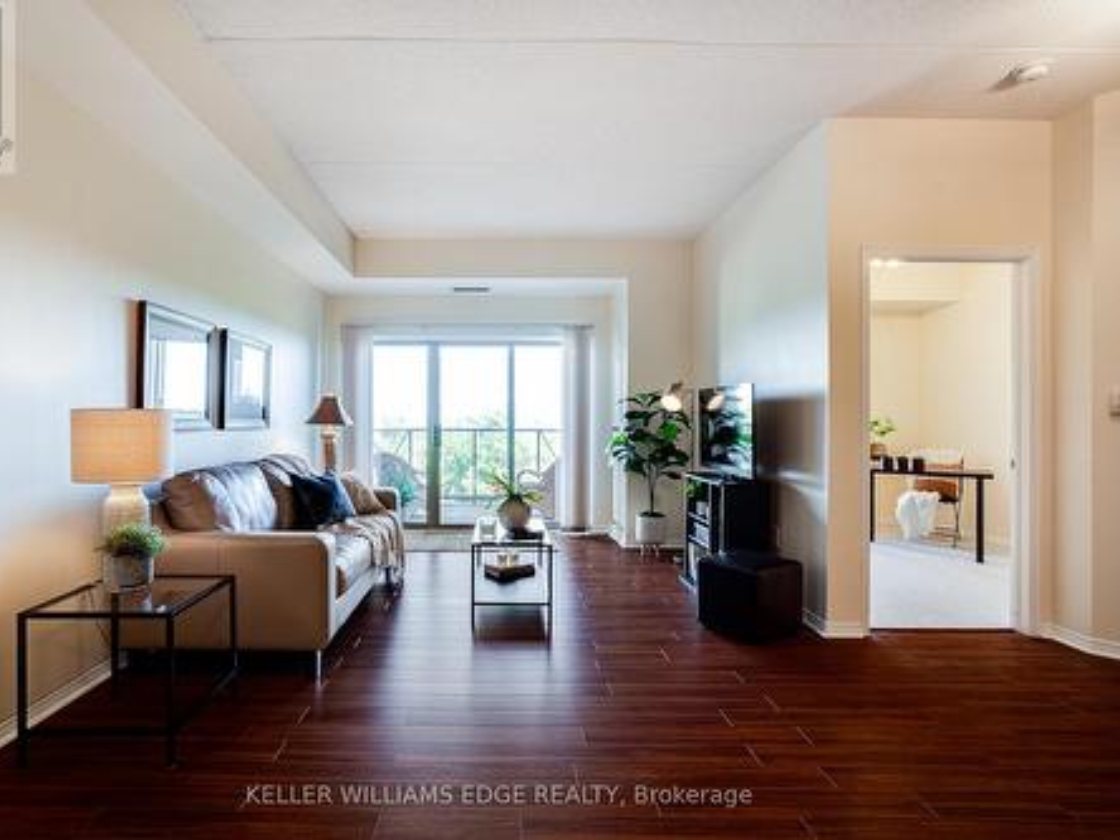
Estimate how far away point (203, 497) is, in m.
3.016
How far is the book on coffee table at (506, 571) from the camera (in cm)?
427.0
